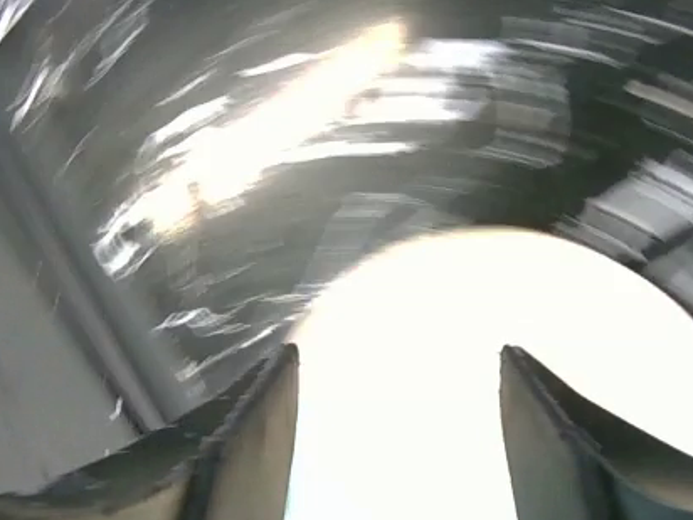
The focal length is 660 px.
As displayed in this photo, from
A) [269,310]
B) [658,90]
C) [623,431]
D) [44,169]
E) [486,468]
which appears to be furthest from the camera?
[44,169]

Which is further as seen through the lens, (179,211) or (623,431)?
(179,211)

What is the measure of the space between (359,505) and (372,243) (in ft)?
0.42

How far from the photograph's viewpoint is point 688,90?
10.28 inches

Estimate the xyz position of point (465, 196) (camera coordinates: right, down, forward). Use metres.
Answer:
(0.053, -0.028, 0.290)

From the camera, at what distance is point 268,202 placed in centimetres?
31.5

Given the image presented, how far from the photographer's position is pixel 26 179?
1.147 feet

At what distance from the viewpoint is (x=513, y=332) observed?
289 mm

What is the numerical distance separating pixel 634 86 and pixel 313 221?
0.500 feet

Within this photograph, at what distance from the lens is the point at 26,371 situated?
0.36m

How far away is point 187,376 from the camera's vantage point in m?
0.34

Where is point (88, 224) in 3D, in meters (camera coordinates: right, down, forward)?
(-0.129, -0.018, 0.343)

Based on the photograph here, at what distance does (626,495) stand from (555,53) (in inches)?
9.66

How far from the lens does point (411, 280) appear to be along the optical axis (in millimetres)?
299

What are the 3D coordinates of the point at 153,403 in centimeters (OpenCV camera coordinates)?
(-9.7, 7.3, 34.3)

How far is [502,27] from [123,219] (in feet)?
0.66

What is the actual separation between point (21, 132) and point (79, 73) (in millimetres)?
45

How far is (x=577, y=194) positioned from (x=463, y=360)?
0.294 feet

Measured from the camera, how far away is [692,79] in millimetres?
260

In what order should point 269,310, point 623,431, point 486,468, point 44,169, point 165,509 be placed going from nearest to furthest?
point 165,509 → point 623,431 → point 486,468 → point 269,310 → point 44,169

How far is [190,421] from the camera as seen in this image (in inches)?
4.03

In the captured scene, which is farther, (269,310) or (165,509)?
(269,310)

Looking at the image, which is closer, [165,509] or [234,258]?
[165,509]
